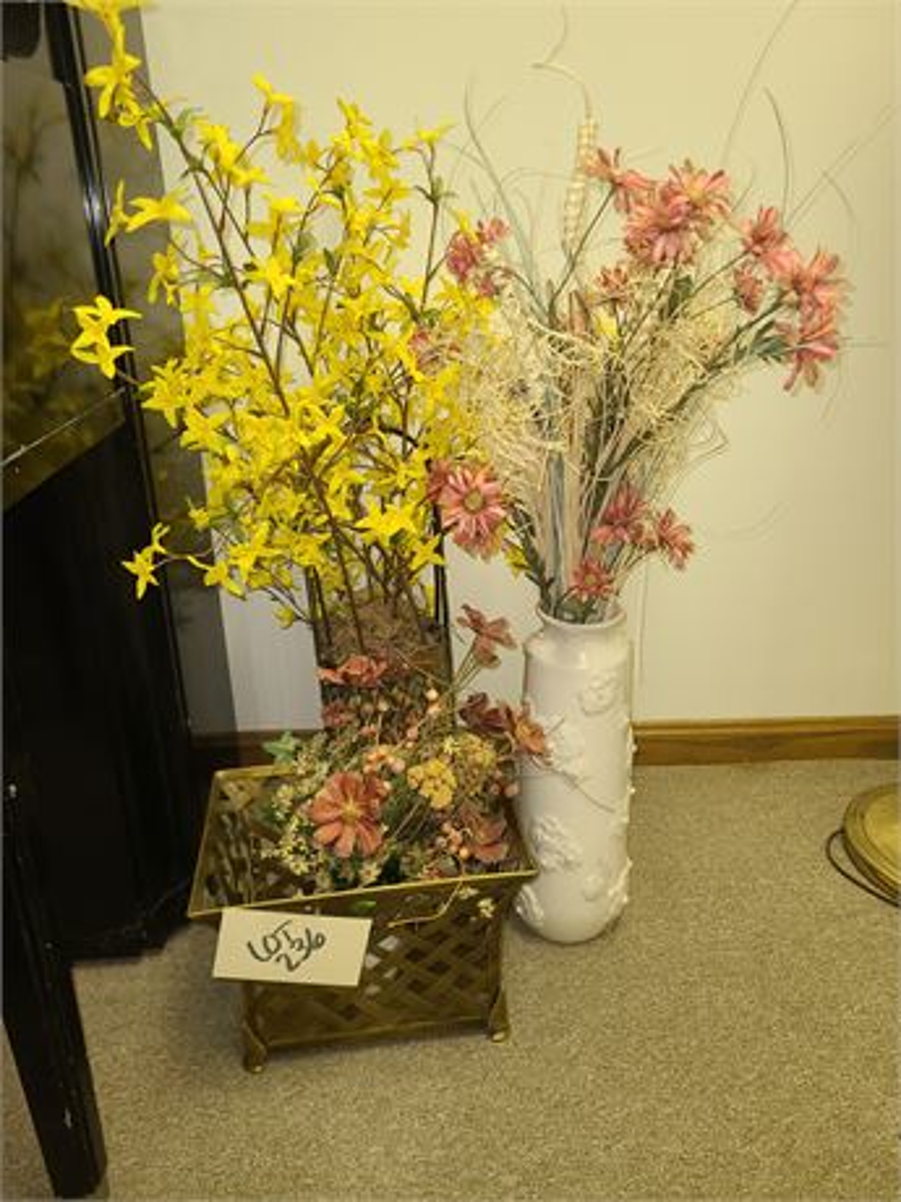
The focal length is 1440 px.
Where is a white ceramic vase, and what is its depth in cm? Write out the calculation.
Location: (578, 777)
Edges: (573, 942), (583, 625)
Size in the image = √((583 − 573)² + (942 − 625)²) = 317 px
Physical size ≈ 29.4 cm
Depth = focal length × physical size / size in the image = 1440 × 29.4 / 317 = 133.6 cm
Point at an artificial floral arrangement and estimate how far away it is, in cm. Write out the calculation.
Location: (620, 364)
Edges: (515, 563), (719, 171)
Size in the image = √((719 − 515)² + (563 − 171)²) = 442 px
Physical size ≈ 36.1 cm
Depth = focal length × physical size / size in the image = 1440 × 36.1 / 442 = 117.6 cm
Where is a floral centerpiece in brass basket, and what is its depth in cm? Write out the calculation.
Location: (382, 850)
Edges: (325, 1038), (471, 610)
Size in the image = √((471 − 325)² + (1038 − 610)²) = 452 px
Physical size ≈ 40.1 cm
Depth = focal length × physical size / size in the image = 1440 × 40.1 / 452 = 127.8 cm
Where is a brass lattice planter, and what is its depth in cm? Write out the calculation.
Location: (400, 952)
Edges: (194, 881), (502, 991)
Size in the image = √((502 − 194)² + (991 − 881)²) = 327 px
Physical size ≈ 29.3 cm
Depth = focal length × physical size / size in the image = 1440 × 29.3 / 327 = 129.0 cm
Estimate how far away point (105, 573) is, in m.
1.322
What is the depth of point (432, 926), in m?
1.254
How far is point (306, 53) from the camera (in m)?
1.459
